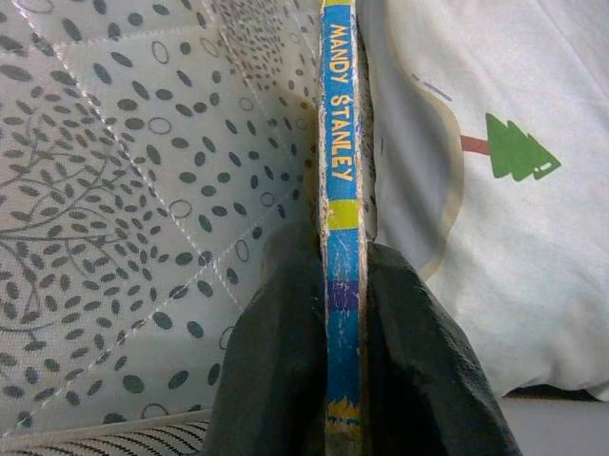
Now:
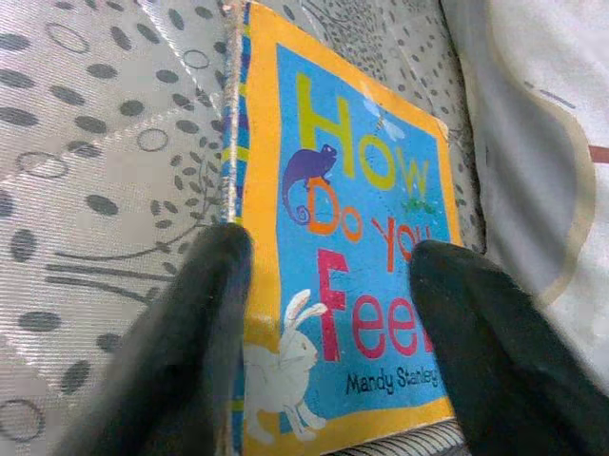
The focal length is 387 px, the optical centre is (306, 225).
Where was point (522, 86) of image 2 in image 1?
[410, 79]
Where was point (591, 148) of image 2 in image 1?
[462, 138]
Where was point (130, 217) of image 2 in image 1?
out of view
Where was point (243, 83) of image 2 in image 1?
moved
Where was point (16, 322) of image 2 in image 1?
out of view
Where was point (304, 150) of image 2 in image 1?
moved
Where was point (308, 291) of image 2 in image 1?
moved
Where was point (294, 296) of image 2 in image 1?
moved
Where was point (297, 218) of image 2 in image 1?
moved
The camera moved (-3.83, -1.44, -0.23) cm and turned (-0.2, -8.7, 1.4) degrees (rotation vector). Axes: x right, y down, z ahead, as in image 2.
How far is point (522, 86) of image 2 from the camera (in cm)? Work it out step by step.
In image 1: (410, 79)
Lens distortion: small
Without the rotation = (410, 79) rotated by (0.2, 8.7, -1.4) degrees = (472, 66)
Shift in x = 472 − 522 = -50 px
Pixels from centre = 472 − 306 = 166 px
Depth = (focal length × move right − pixels from centre × move ahead) ÷ shift = (387 × (-3.83) − 166 × (-0.23)) ÷ (-50) = (-1482.21 − (-38.18)) ÷ (-50) = -1444.03 ÷ (-50) = 28.9 cm
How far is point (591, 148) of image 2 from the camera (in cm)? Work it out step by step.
In image 1: (462, 138)
Lens distortion: small
Without the rotation = (462, 138) rotated by (0.2, 8.7, -1.4) degrees = (533, 125)
Shift in x = 533 − 591 = -58 px
Pixels from centre = 533 − 306 = 227 px
Depth = (focal length × move right − pixels from centre × move ahead) ÷ shift = (387 × (-3.83) − 227 × (-0.23)) ÷ (-58) = (-1482.21 − (-52.21)) ÷ (-58) = -1430 ÷ (-58) = 24.7 cm
